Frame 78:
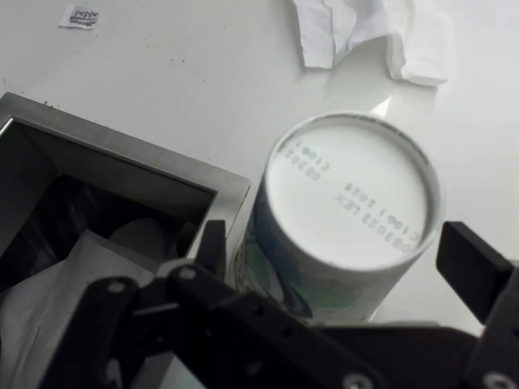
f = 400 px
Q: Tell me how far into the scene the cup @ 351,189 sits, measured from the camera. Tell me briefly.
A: It's roughly 130 millimeters from the lens.
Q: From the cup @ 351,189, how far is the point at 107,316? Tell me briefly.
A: Around 81 millimeters.
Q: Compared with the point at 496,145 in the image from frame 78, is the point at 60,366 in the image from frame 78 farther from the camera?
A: no
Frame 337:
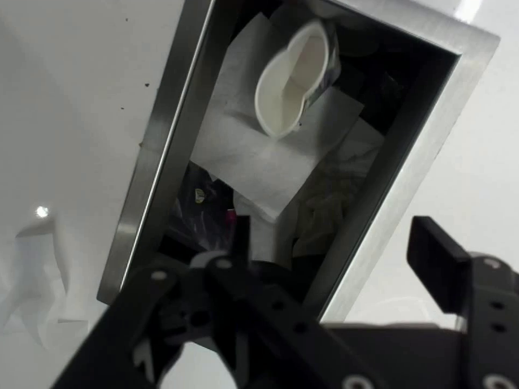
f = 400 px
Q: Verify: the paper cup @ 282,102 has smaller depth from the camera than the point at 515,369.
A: no
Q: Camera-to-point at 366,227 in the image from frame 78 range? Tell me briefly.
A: Somewhere near 125 millimeters.
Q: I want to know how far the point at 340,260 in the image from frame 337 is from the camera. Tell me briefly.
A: About 310 millimeters.
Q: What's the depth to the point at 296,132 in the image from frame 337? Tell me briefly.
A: Its depth is about 416 millimeters.
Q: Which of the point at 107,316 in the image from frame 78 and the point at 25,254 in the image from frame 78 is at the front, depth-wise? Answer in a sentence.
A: The point at 107,316 in the image from frame 78 is in front.
